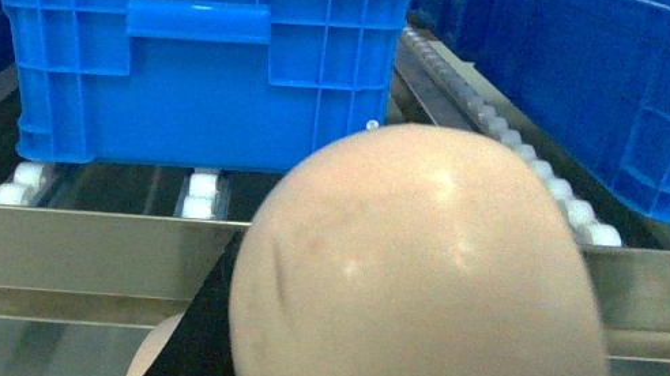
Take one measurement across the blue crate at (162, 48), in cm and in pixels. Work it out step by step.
Actual size: about 29.2 cm
Edge pixels: (14, 41), (391, 59)
Size in pixels = sqrt((391 - 14)^2 + (59 - 41)^2) = 377 px
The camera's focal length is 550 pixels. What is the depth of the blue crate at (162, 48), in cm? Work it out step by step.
Depth = focal length * actual size / size in pixels = 550 * 29.2 / 377 = 42.6 cm
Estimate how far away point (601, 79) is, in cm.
49.9
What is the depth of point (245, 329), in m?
0.080
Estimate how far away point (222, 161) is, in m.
0.461
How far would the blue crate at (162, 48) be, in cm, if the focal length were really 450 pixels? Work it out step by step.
Depth = focal length * actual size / size in pixels = 450 * 29.2 / 377 = 34.9 cm
